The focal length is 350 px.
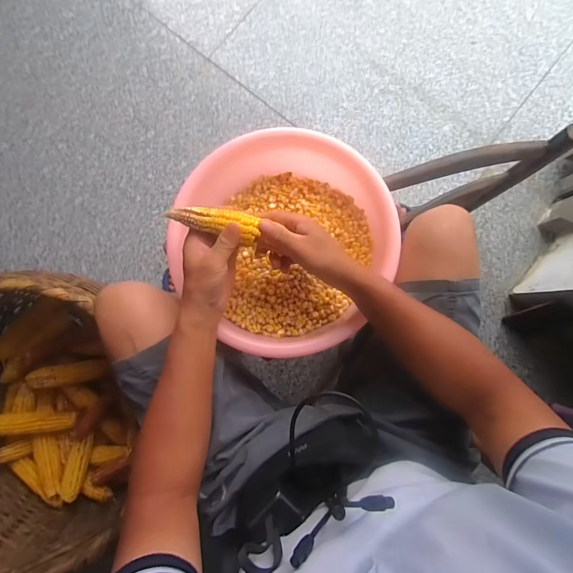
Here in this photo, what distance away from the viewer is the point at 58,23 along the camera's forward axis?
101.2 cm

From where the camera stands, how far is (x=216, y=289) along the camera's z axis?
44.3cm

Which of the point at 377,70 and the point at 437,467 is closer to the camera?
the point at 437,467

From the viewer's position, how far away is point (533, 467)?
0.304 metres

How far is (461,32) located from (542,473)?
1137 mm

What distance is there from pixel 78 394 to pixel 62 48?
3.147 feet

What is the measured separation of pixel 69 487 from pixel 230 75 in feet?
3.566

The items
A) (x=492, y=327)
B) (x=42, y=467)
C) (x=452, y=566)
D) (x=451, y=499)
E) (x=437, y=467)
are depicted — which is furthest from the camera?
(x=492, y=327)

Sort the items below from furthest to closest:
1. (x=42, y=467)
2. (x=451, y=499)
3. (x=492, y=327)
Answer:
(x=492, y=327) > (x=42, y=467) > (x=451, y=499)

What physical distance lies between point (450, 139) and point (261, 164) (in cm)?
65.4

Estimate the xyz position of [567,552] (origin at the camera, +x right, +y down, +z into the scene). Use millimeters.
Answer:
(189, 178, 237)

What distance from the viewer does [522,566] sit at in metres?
0.243

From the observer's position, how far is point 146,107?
0.991 meters

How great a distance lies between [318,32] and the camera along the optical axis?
3.259 feet

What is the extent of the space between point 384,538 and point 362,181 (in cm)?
41.8

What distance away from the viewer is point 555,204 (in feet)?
3.021

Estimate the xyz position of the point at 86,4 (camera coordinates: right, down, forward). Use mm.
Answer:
(-572, -806, 1010)

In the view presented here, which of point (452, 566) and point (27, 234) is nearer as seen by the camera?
point (452, 566)

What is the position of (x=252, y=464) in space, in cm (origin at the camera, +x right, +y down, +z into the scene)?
(-4.4, 22.8, 45.2)

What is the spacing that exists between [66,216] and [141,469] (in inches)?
33.55

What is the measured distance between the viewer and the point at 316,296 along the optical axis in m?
0.528

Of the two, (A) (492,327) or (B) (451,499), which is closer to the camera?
(B) (451,499)

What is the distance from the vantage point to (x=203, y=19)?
1.000m
